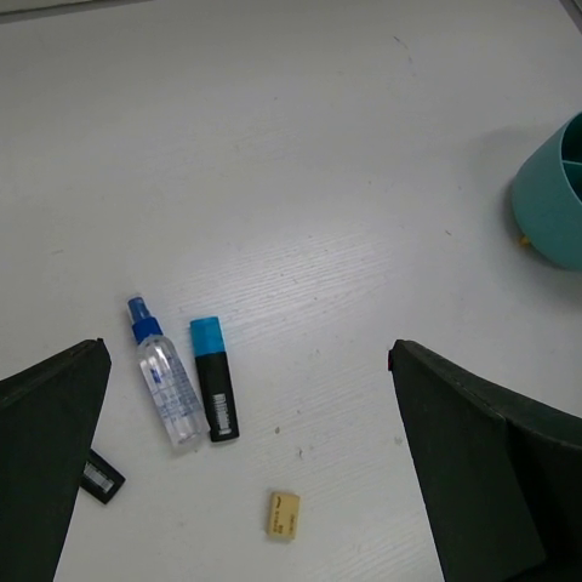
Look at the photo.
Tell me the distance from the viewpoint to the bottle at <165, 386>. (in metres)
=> 0.390
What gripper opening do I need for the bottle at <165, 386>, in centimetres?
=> 3.5
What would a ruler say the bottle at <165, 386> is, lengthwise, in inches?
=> 5.3
